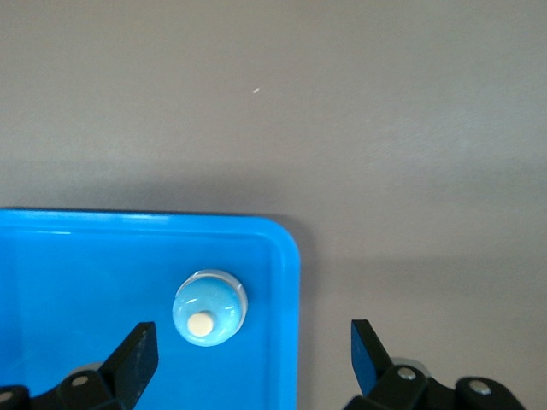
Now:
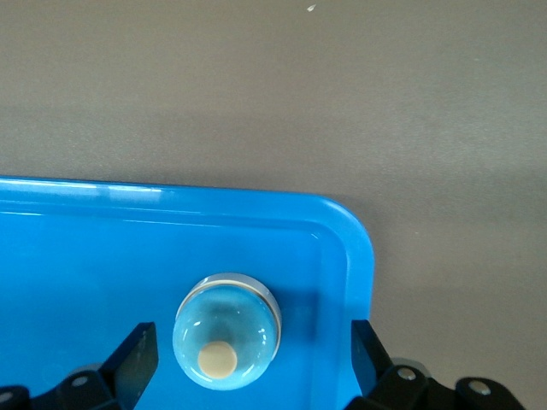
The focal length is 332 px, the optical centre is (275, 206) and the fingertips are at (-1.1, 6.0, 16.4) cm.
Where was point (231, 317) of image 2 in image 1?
[210, 297]
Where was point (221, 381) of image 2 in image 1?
[203, 338]
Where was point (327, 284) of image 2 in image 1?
[273, 274]
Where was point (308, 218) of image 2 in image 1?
[256, 232]
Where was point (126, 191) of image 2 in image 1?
[134, 218]
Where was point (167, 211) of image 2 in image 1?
[164, 230]
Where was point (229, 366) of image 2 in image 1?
[208, 328]
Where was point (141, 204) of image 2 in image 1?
[146, 226]
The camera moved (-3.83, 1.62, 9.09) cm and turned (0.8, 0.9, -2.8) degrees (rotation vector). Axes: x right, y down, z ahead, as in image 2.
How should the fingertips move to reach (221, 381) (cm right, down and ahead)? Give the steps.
Match in image 1: (203, 338)
Lens distortion: small
With the camera's turn undone = (203, 338) rotated by (-0.8, -0.9, 2.8) degrees = (191, 340)
Shift in y = 340 − 381 = -41 px
Pixels from centre = 340 − 206 = 134 px
Depth = (focal length × move down − pixels from centre × move ahead) / shift = (332 × 1.62 − 134 × 9.09) / (-41) = (537.84 − 1218.06) / (-41) = -680.22 / (-41) = 16.6 cm
Right of the camera = (x − centre x) × depth / focal length = (221 − 275) × 16.6 / 332 = -2.7 cm
Down from the camera = (y − centre y) × depth / focal length = (381 − 206) × 16.6 / 332 = 8.8 cm
Offset = (right, down, depth) − fingertips = (-2.7, 8.8, 16.6) − (-1.1, 6.0, 16.4) = (-1.6, 2.8, 0.2) cm
Between the fingers? no
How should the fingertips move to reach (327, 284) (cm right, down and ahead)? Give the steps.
Match in image 1: (273, 274)
Lens distortion: small
With the camera's turn undone = (273, 274) rotated by (-0.8, -0.9, 2.8) degrees = (264, 279)
Shift in x = 264 − 327 = -63 px
Pixels from centre = 264 − 275 = -11 px
Depth = (focal length × move right − pixels from centre × move ahead) / shift = (332 × (-3.83) − (-11) × 9.09) / (-63) = (-1271.56 − (-99.99)) / (-63) = -1171.57 / (-63) = 18.6 cm
Right of the camera = (x − centre x) × depth / focal length = (327 − 275) × 18.6 / 332 = 2.9 cm
Down from the camera = (y − centre y) × depth / focal length = (284 − 206) × 18.6 / 332 = 4.4 cm
Offset = (right, down, depth) − fingertips = (2.9, 4.4, 18.6) − (-1.1, 6.0, 16.4) = (4.0, -1.6, 2.2) cm
Between the fingers? no
